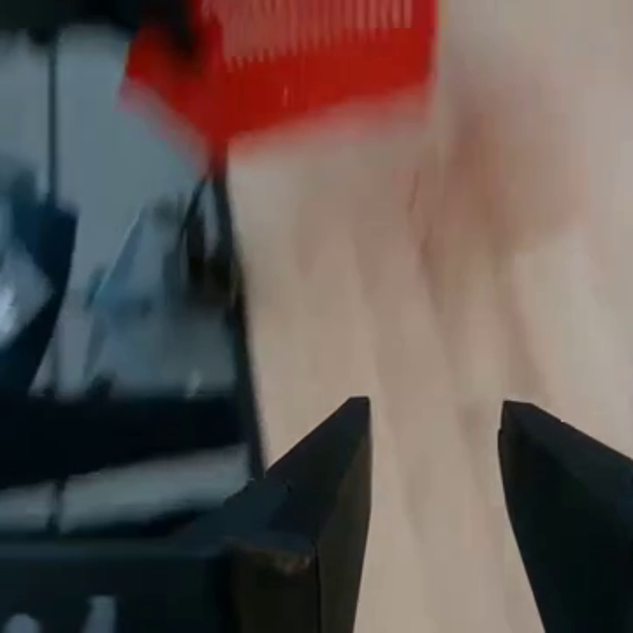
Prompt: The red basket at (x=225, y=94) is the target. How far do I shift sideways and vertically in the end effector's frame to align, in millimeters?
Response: 99 left, 62 up

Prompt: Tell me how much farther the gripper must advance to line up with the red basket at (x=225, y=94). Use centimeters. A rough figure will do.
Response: 23

